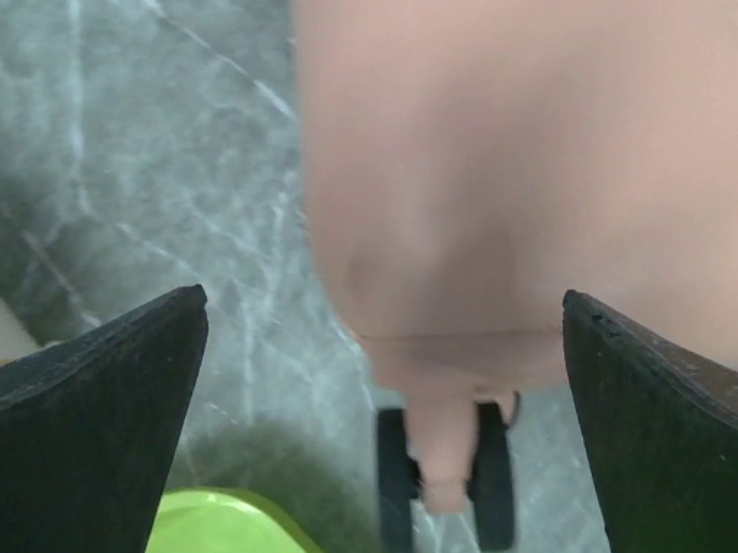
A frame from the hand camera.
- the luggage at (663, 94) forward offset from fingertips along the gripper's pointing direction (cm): 7.4
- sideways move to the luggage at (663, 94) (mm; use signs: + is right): 85
